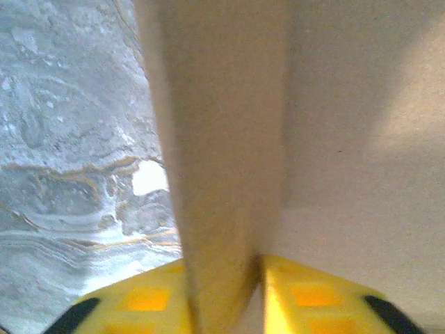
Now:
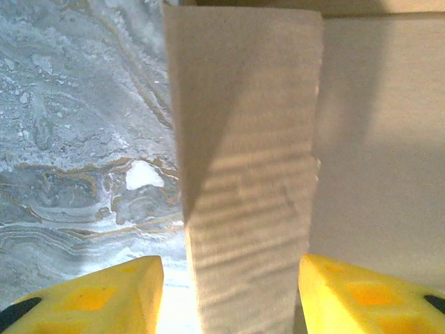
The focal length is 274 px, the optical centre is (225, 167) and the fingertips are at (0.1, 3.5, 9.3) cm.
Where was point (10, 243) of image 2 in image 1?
[4, 254]
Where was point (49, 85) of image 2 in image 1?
[34, 68]
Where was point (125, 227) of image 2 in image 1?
[133, 239]
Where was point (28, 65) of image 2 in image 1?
[7, 41]
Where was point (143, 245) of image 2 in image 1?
[155, 258]
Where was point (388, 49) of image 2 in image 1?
out of view
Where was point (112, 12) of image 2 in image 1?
out of view
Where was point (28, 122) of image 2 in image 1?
[13, 114]
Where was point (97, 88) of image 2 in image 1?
[94, 70]
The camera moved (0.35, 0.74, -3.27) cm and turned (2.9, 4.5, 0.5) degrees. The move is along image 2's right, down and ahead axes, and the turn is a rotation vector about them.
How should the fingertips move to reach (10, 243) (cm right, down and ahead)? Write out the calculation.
Same point in image 1: (4, 254)
Lens distortion: small
Corrected for the turn = (4, 254) rotated by (-2.9, -4.5, -0.5) degrees = (-38, 279)
Parallax in x = -38 − 10 = -48 px
Pixels from centre = -38 − 225 = -263 px
Depth = (focal length × move right − pixels from centre × move ahead) ÷ parallax = (274 × 0.35 − (-263) × (-3.27)) ÷ (-48) = (95.9 − 860.01) ÷ (-48) = -764.11 ÷ (-48) = 15.9 cm
Right of the camera ≈ -12.7 cm
Down from the camera ≈ 4.5 cm
From the fingertips = (right, down, depth) − fingertips = (-12.7, 4.5, 15.9) − (0.1, 3.5, 9.3) = (-12.8, 1.0, 6.6) cm
Is that point where the fingertips would close? no
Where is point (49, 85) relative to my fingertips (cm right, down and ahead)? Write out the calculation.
Same point in image 1: (34, 68)
Lens distortion: small
Corrected for the turn = (34, 68) rotated by (-2.9, -4.5, -0.5) degrees = (3, 80)
Parallax in x = 3 − 49 = -46 px
Pixels from centre = 3 − 225 = -222 px
Depth = (focal length × move right − pixels from centre × move ahead) ÷ parallax = (274 × 0.35 − (-222) × (-3.27)) ÷ (-46) = (95.9 − 725.94) ÷ (-46) = -630.04 ÷ (-46) = 13.7 cm
Right of the camera ≈ -9.0 cm
Down from the camera ≈ -4.1 cm
From the fingertips = (right, down, depth) − fingertips = (-9.0, -4.1, 13.7) − (0.1, 3.5, 9.3) = (-9.1, -7.6, 4.4) cm
Is that point where the fingertips would close? no
